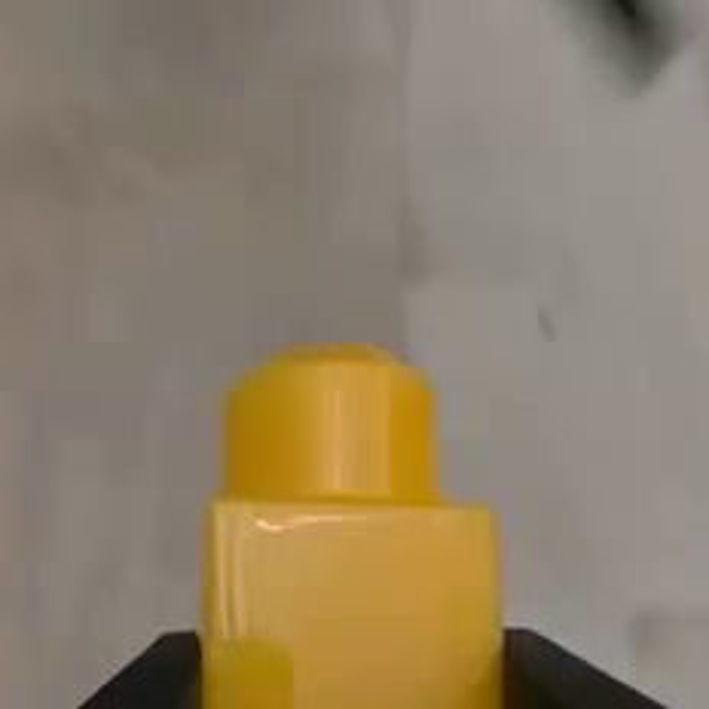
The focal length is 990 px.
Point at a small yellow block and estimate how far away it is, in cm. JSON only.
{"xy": [349, 563], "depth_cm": 10.0}
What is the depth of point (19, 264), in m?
0.30
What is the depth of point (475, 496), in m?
0.25
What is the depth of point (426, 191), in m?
0.30
